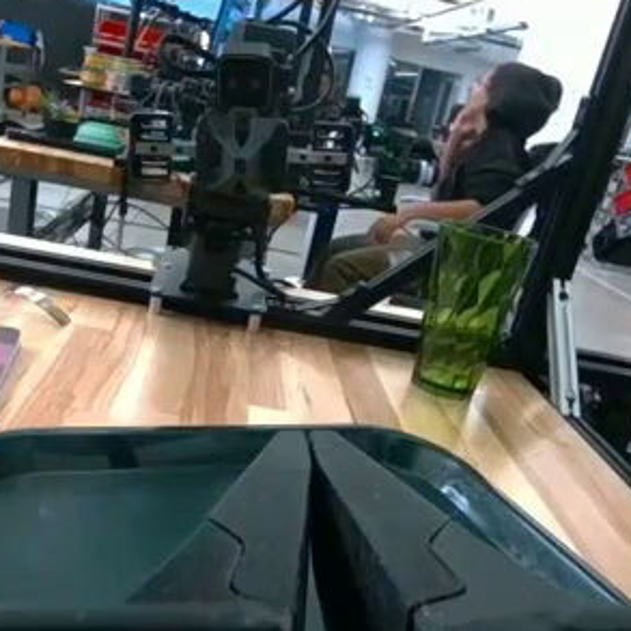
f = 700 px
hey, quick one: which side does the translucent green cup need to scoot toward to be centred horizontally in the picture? left
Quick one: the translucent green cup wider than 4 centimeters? Yes
